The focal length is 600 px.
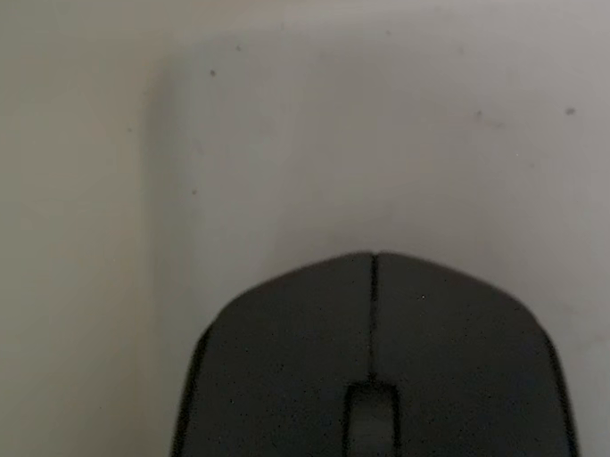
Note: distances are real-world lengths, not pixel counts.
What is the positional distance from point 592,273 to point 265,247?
0.175 feet

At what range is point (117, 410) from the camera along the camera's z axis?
115 millimetres

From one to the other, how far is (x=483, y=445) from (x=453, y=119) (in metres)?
0.04

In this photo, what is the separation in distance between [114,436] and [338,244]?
0.05 m

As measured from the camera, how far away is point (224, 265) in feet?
0.35

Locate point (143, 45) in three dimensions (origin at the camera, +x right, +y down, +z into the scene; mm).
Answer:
(-27, -30, 105)

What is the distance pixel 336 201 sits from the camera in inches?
3.91

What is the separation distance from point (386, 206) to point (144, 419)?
0.06 m

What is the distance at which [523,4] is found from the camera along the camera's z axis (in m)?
0.09

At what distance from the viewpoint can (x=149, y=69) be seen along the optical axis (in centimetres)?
10.5

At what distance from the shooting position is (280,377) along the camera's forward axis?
0.08 meters

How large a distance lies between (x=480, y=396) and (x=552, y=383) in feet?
0.03

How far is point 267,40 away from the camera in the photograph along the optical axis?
0.10 m

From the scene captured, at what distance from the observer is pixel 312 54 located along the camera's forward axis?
0.319 feet

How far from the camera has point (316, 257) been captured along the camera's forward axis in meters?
0.10

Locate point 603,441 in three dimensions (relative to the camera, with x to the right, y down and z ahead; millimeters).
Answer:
(48, 32, 94)

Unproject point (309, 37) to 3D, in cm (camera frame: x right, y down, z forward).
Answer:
(0.1, -3.0, 9.7)

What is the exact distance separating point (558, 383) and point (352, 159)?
0.04 meters
